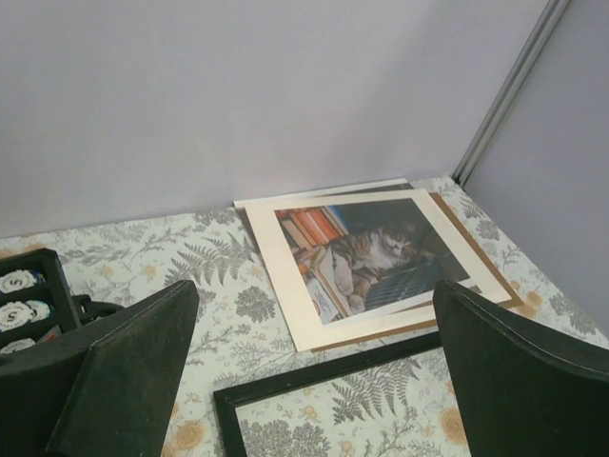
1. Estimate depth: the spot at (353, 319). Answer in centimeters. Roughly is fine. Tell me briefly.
61cm from the camera.
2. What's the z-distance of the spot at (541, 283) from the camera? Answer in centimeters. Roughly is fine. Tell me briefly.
Close to 74cm.
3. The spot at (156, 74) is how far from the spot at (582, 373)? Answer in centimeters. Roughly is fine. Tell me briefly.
roughly 55cm
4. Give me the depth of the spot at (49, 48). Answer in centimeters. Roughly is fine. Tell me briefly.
Approximately 45cm.
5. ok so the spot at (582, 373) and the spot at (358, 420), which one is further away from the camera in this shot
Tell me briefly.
Looks like the spot at (358, 420).
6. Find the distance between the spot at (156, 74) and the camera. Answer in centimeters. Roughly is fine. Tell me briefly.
About 52cm from the camera.
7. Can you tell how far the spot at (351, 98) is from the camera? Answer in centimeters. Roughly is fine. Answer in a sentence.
It's 68cm away.
